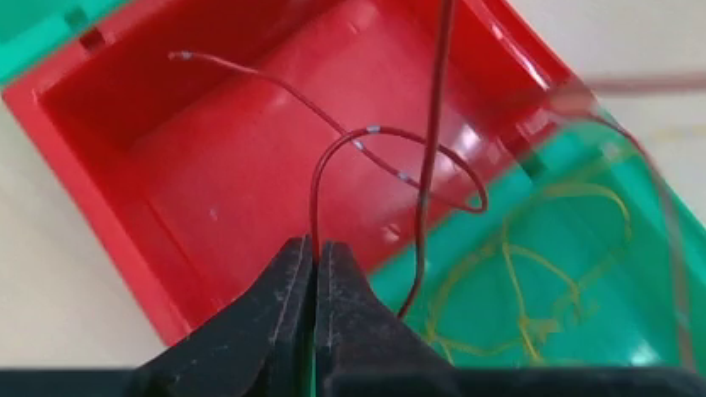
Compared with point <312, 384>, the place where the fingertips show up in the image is higher.
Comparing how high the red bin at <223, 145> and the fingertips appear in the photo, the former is higher.
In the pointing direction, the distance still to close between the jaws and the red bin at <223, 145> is 11 cm.
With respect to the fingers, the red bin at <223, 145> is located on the left.
